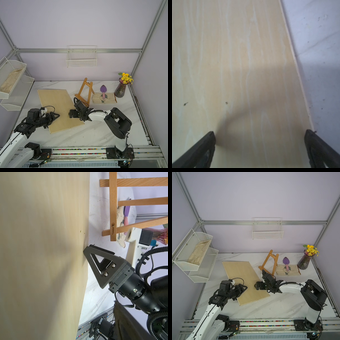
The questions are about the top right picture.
Operator: To get the board near (x=227, y=58) straight ahead of the gripper, up or down in its camera view?
Robot: up
Operator: In this picture, how far from the camera is the board near (x=227, y=58)? Report lengths in mm. Just the number.
Robot: 109
Operator: Relative to the gripper, how far over to the left or right is the board near (x=227, y=58)? Report lengths in mm.
Robot: 37 to the left
